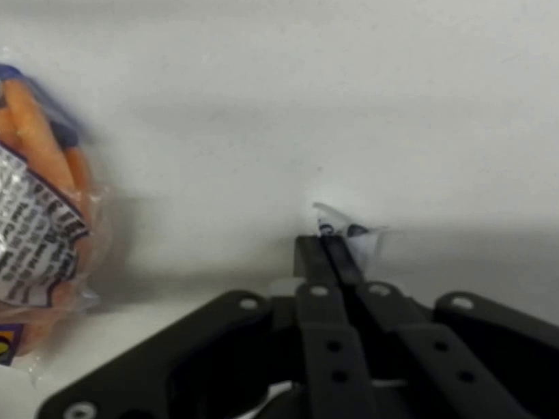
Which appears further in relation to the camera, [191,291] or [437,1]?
[191,291]

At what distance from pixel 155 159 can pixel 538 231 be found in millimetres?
135

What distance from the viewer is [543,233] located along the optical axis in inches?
7.37

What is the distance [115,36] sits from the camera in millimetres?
139

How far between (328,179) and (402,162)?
24 mm

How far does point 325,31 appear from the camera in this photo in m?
0.15

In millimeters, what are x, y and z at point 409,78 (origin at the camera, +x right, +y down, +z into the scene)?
(38, -39, 157)

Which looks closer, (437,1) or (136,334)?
(437,1)

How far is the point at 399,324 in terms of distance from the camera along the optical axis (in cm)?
11.3

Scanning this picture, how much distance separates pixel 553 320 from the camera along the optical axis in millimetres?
205

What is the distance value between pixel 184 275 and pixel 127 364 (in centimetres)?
7.9

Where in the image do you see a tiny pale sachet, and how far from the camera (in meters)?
(366,248), 0.180 meters

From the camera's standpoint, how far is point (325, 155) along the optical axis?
163mm

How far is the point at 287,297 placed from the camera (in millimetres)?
134

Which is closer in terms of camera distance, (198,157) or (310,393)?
(310,393)

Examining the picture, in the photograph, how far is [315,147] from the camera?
0.530 feet

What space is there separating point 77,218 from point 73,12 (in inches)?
2.25

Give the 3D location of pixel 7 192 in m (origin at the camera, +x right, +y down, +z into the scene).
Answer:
(-0.069, -0.004, 0.120)
